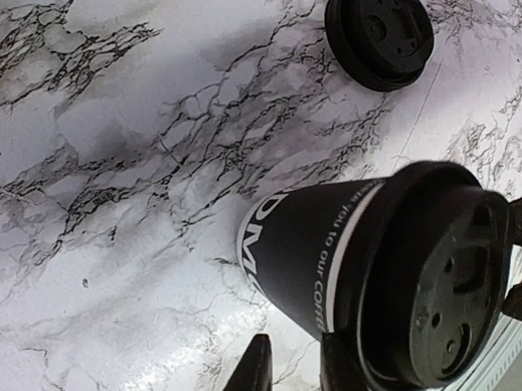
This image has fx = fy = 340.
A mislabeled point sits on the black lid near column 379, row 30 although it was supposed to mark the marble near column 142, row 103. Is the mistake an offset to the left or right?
right

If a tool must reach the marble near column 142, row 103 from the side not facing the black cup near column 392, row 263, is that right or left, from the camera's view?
left

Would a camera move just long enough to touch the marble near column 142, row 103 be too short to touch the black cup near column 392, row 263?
no

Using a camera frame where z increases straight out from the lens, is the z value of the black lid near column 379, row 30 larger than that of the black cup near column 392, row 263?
yes

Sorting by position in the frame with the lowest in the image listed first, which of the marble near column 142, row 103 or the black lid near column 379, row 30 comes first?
the marble

